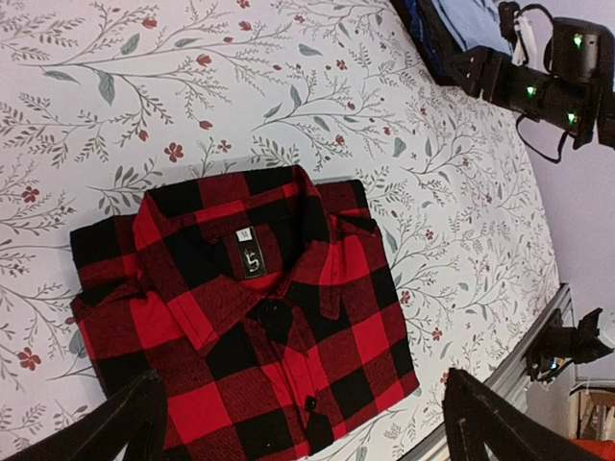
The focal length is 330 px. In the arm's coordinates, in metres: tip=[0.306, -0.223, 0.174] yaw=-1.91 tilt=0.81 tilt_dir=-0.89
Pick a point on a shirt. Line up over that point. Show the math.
Shirt: at (244, 285)
Spot straight below the gripper: (212, 340)
Offset right in the picture: about 0.026 m
Offset up in the picture: about 0.039 m
Picture right, in the arm's axes = (cos(yaw), sin(yaw)) = (cos(-1.91), sin(-1.91)) = (-0.333, -0.943)
Picture up, in the arm's axes = (-sin(yaw), cos(yaw)) = (0.943, -0.333)
Move = offset right * picture right + offset up * picture up = 0.026 * (-0.333, -0.943) + 0.039 * (0.943, -0.333) = (0.028, -0.038) m
Goal = tip + move = (0.306, -0.223) + (0.028, -0.038) = (0.334, -0.261) m
Length of the move = sqrt(0.028^2 + (-0.038)^2) = 0.047 m
Lined up to begin with (within 0.02 m)? 0.047 >= 0.02, so no
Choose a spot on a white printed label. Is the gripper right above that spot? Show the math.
White printed label: at (244, 235)
Spot straight below the gripper: (212, 340)
Offset right in the picture: about 0.025 m
Offset up in the picture: about 0.076 m
Picture right, in the arm's axes = (cos(yaw), sin(yaw)) = (cos(-1.91), sin(-1.91)) = (-0.333, -0.943)
Picture up, in the arm's axes = (-sin(yaw), cos(yaw)) = (0.943, -0.333)
Move = offset right * picture right + offset up * picture up = 0.025 * (-0.333, -0.943) + 0.076 * (0.943, -0.333) = (0.063, -0.049) m
Goal = tip + move = (0.306, -0.223) + (0.063, -0.049) = (0.369, -0.272) m
Length of the move = sqrt(0.063^2 + (-0.049)^2) = 0.080 m
Lined up (within 0.02 m)? 0.080 >= 0.02, so no
